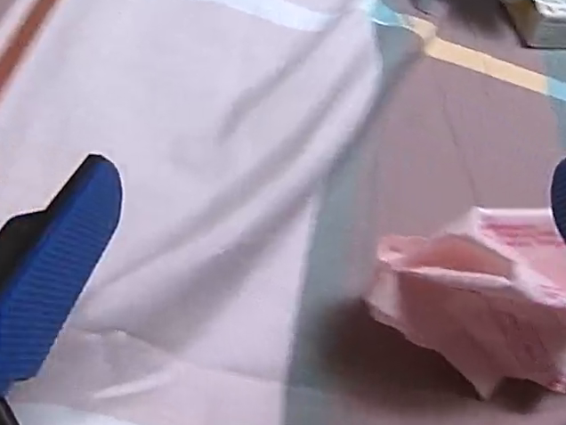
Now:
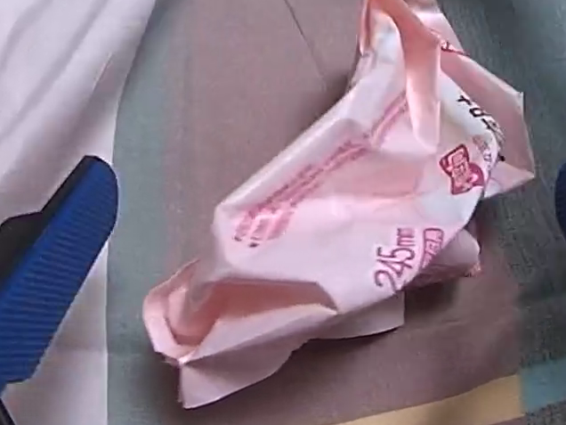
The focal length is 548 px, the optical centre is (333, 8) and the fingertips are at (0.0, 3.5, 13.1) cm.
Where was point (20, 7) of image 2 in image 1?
[239, 87]
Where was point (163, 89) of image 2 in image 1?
[354, 186]
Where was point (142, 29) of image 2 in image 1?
[354, 136]
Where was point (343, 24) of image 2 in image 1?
[493, 163]
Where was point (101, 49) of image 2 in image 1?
[330, 146]
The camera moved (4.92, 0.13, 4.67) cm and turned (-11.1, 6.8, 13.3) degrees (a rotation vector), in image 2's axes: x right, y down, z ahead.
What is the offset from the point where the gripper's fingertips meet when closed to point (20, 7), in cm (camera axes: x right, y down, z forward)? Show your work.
Same point in image 1: (239, 87)
Lens distortion: too large to triangulate
Depth ≈ 16.8 cm
Right of the camera ≈ -10.9 cm
Down from the camera ≈ 0.0 cm
Offset = (right, down, depth) − fingertips = (-10.9, 0.0, 16.8) − (0.0, 3.5, 13.1) = (-10.9, -3.5, 3.7) cm
Between the fingers? no
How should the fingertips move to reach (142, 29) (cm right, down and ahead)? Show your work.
Same point in image 1: (354, 136)
Lens distortion: small
With the camera's turn undone = (354, 136) rotated by (11.1, -6.8, -13.3) degrees = (306, 28)
Disparity in x = 306 − 142 = 164 px
Pixels from centre = 306 − 333 = -27 px
Depth = (focal length × move right − pixels from centre × move ahead) / disparity = (548 × 4.92 − (-27) × 4.67) / 164 = (2696.16 − (-126.09)) / 164 = 2822.25 / 164 = 17.2 cm
Right of the camera ≈ -6.3 cm
Down from the camera ≈ 0.7 cm
Offset = (right, down, depth) − fingertips = (-6.3, 0.7, 17.2) − (0.0, 3.5, 13.1) = (-6.3, -2.8, 4.1) cm
Between the fingers? no
